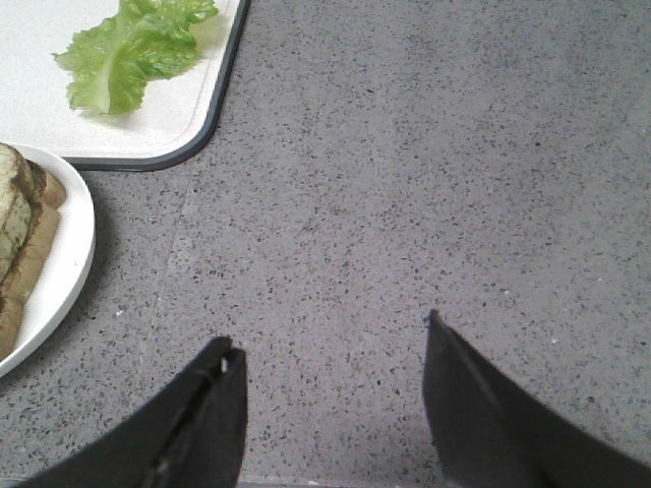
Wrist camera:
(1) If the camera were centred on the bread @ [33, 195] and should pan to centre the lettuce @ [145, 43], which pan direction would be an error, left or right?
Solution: Left.
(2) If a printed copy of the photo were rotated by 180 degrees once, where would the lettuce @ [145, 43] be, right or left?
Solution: Right.
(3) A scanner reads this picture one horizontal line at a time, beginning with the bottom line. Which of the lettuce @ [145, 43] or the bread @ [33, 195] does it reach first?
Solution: The bread.
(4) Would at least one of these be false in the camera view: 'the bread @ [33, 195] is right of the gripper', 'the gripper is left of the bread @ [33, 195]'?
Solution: Yes.
